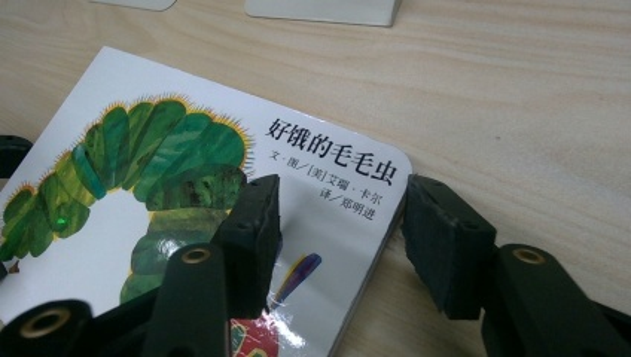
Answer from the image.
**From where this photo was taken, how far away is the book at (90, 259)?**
13.0 cm.

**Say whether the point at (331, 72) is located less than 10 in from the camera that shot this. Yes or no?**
Yes.

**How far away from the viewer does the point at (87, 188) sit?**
14.4 cm.

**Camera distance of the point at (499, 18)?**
12.7 cm.

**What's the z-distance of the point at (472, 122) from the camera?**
11.7 cm.

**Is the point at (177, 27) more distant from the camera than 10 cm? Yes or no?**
Yes.

